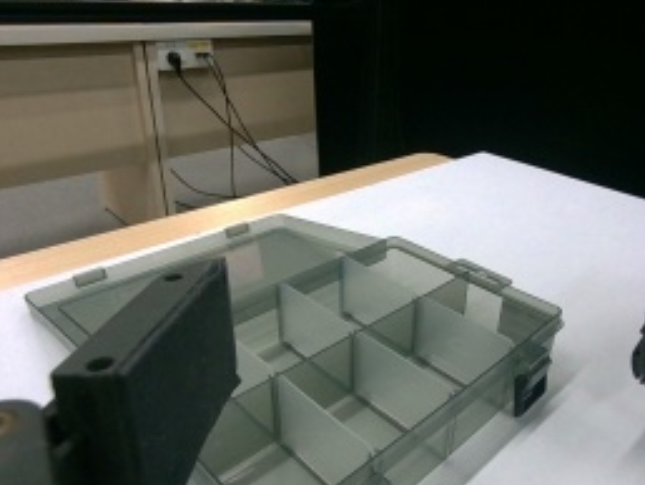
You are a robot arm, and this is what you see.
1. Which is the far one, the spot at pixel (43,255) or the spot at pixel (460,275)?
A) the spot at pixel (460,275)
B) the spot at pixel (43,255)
B) the spot at pixel (43,255)
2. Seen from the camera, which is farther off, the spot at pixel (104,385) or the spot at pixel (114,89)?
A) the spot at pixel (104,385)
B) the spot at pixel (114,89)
B) the spot at pixel (114,89)
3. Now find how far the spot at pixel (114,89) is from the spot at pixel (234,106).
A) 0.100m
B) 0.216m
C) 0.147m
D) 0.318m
D) 0.318m
